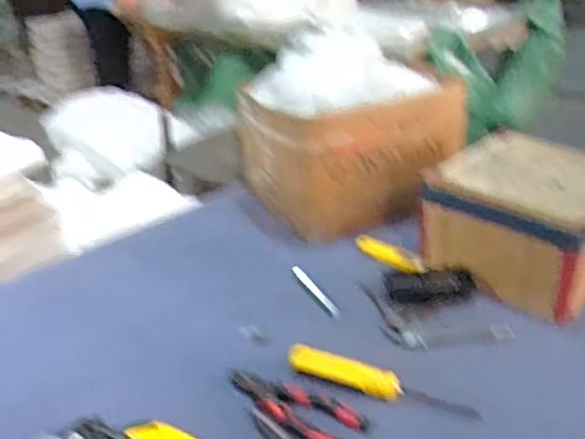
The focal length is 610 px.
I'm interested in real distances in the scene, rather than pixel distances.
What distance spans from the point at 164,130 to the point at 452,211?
67.55 inches

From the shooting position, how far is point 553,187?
755 mm

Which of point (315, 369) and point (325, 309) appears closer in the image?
point (315, 369)

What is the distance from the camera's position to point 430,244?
2.689 ft

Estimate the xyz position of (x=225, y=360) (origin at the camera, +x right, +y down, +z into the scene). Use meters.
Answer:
(-0.074, 0.156, 0.677)

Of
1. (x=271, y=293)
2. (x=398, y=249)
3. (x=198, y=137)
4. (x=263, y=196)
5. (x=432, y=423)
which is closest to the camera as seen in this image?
(x=432, y=423)

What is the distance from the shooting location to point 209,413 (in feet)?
2.047

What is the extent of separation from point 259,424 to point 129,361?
200mm

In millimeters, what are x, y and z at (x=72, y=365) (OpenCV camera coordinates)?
(-258, 171, 713)

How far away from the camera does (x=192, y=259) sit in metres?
0.809

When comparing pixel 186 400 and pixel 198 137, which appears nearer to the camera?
pixel 186 400

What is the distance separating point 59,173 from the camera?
2.367 meters

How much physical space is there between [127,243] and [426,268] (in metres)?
0.417

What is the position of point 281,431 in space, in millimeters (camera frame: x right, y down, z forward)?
(-10, 201, 576)

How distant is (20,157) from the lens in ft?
4.221

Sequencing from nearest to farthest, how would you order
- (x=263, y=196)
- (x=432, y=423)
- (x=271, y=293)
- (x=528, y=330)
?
(x=432, y=423) → (x=528, y=330) → (x=271, y=293) → (x=263, y=196)

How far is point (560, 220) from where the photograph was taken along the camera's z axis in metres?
0.665

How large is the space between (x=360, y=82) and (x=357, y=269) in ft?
0.924

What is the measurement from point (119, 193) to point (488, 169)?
1.607 metres

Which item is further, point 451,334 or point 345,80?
point 345,80

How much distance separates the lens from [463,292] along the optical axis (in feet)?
2.490

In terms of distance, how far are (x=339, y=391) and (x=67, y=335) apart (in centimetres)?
34.9

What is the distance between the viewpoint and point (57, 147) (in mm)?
2389
